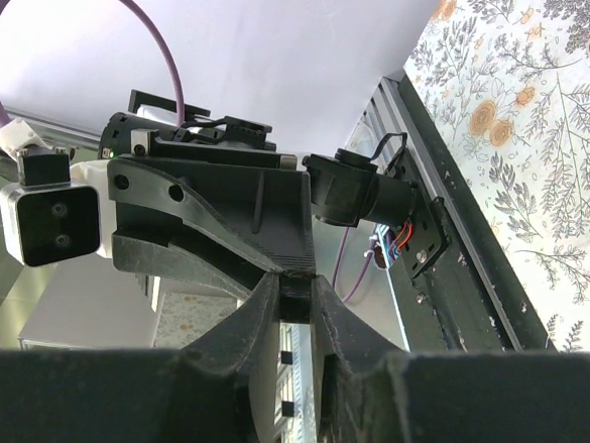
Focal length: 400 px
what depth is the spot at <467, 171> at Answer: It's about 436 millimeters away.
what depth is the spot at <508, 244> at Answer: It's about 355 millimeters away.
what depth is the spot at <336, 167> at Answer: It's about 449 millimeters away.
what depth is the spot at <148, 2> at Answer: It's about 620 millimeters away.
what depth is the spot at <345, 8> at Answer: It's about 640 millimeters away.
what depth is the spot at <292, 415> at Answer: It's about 745 millimeters away.
